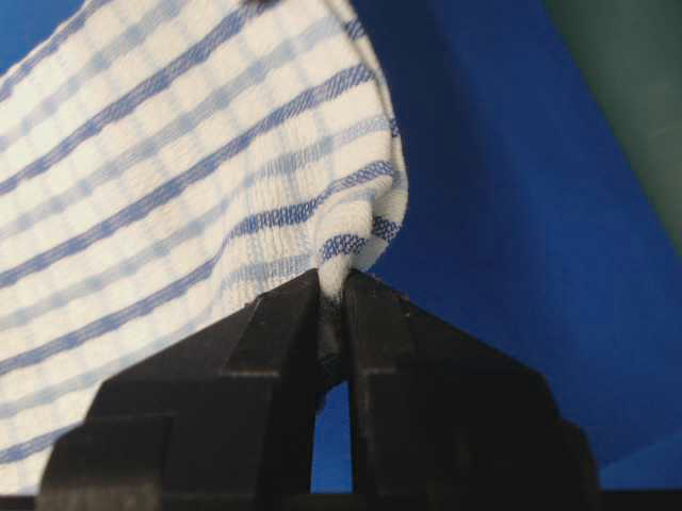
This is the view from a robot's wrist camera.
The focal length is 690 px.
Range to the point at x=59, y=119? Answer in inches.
10 in
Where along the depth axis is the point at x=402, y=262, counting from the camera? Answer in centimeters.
25 cm
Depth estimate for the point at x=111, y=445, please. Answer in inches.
3 in
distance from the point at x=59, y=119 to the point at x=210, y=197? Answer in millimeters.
67 mm
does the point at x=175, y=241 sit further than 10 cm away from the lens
yes
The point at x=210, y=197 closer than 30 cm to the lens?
yes
